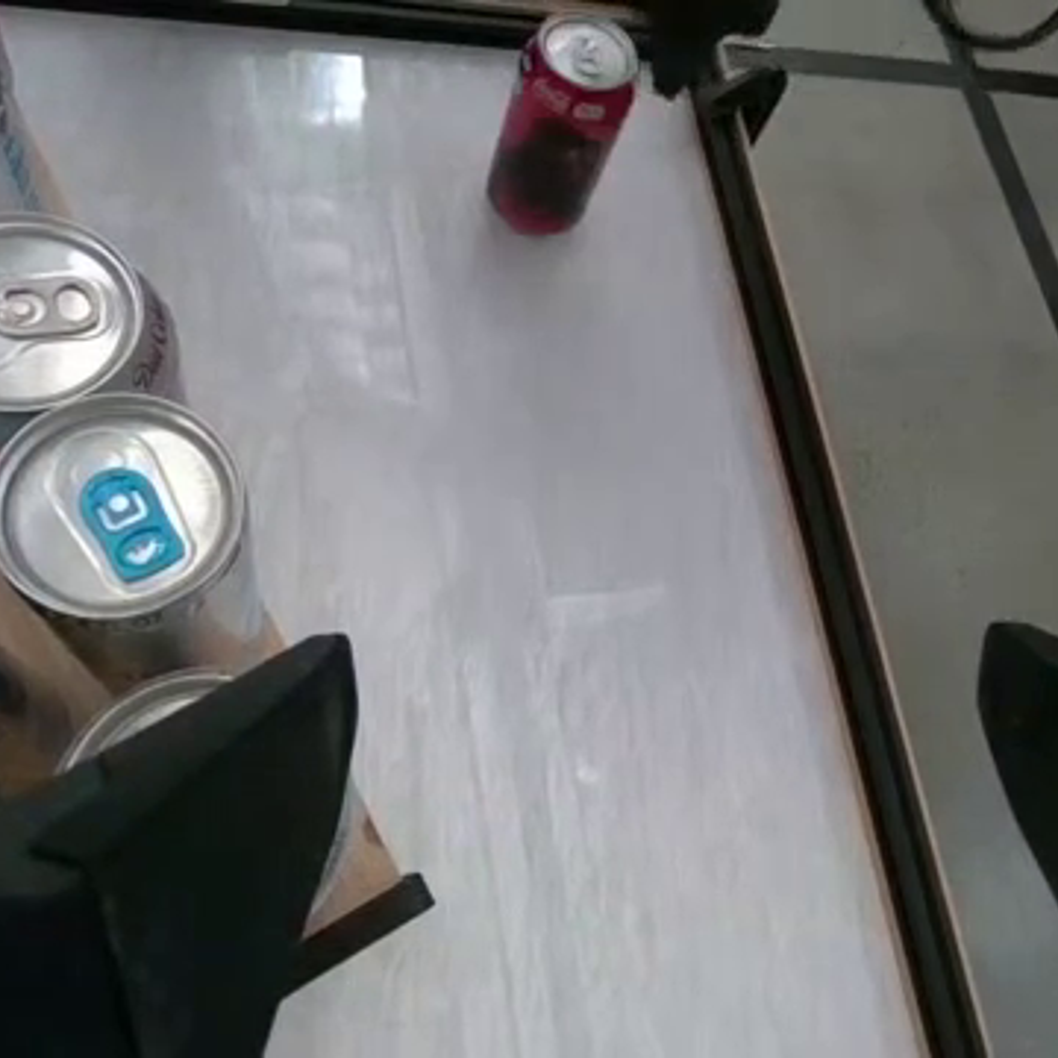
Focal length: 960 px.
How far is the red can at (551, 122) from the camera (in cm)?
53.4
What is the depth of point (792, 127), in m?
1.935
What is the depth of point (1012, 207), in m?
2.023
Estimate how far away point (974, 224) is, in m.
1.968
